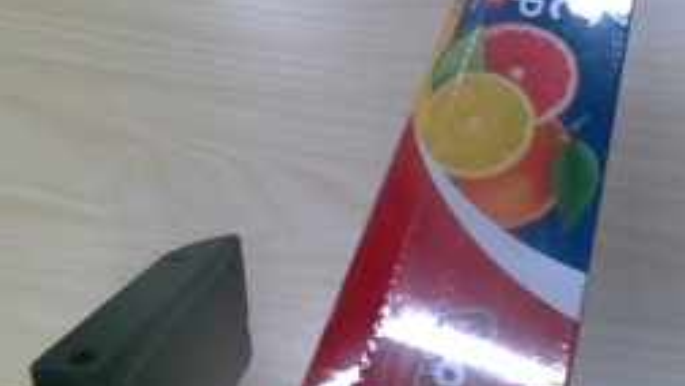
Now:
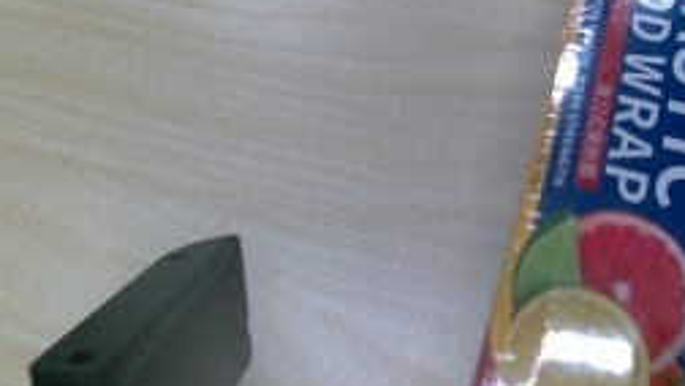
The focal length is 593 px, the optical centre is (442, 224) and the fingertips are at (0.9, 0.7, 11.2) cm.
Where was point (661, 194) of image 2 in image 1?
[554, 11]
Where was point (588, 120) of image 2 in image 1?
out of view
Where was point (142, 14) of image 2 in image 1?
out of view
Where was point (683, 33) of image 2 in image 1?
out of view
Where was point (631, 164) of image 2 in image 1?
out of view
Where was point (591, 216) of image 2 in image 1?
[495, 25]
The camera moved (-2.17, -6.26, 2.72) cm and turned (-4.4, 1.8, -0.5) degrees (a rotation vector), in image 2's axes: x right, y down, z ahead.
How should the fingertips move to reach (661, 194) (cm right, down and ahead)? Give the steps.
Same point in image 1: (554, 11)
Lens distortion: small
Without the rotation = (554, 11) rotated by (4.4, -1.8, 0.5) degrees = (540, -40)
Shift in y = -40 - 194 = -234 px
Pixels from centre = -40 - 224 = -264 px
Depth = (focal length · move down - pixels from centre · move ahead) / shift = (593 · (-6.26) - (-264) · 2.72) / (-234) = (-3712.18 - (-718.08)) / (-234) = -2994.1 / (-234) = 12.8 cm
Right of the camera = (x - centre x) · depth / focal length = (661 - 442) · 12.8 / 593 = 4.7 cm
Down from the camera = (y - centre y) · depth / focal length = (194 - 224) · 12.8 / 593 = -0.6 cm
Offset = (right, down, depth) - fingertips = (4.7, -0.6, 12.8) - (0.9, 0.7, 11.2) = (3.8, -1.3, 1.6) cm
Would closing now pinch that exact spot? no
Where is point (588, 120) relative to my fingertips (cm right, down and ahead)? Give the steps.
Same point in image 1: out of view, so can't triangulate
Estimated depth ≈ 13.5 cm
Right of the camera = (x - centre x) · depth / focal length = (588 - 442) · 13.5 / 593 = 3.3 cm
Down from the camera = (y - centre y) · depth / focal length = (120 - 224) · 13.5 / 593 = -2.4 cm
Offset = (right, down, depth) - fingertips = (3.3, -2.4, 13.5) - (0.9, 0.7, 11.2) = (2.4, -3.1, 2.3) cm
Would closing now pinch that exact spot? no
